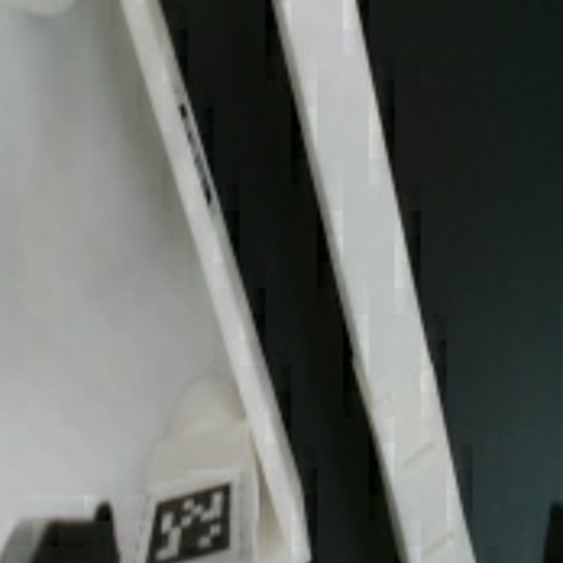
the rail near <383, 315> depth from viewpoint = 16.4 cm
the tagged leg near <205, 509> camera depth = 13.6 cm
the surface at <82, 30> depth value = 17.0 cm
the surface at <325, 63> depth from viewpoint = 15.2 cm
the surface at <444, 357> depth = 19.6 cm
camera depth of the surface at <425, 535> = 17.4 cm
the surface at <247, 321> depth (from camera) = 17.8 cm
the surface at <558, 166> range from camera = 19.0 cm
